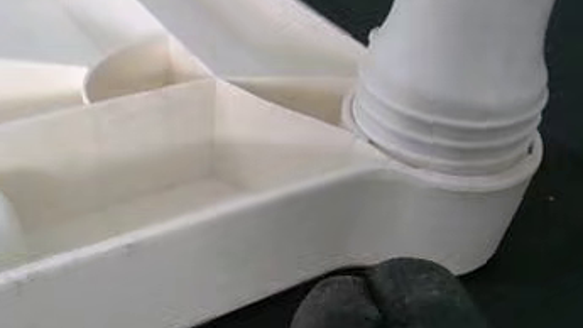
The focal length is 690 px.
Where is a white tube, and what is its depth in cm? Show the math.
Pixel: (450, 97)
Opposite edges: (396, 1), (542, 37)
Size in the image = √((542 - 396)² + (37 - 1)²) = 150 px
Actual size ≈ 3.6 cm
Distance = focal length × actual size / size in the image = 690 × 3.6 / 150 = 16.6 cm
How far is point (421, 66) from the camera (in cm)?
16.6
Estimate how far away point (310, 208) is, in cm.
16.6
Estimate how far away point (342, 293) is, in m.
0.09
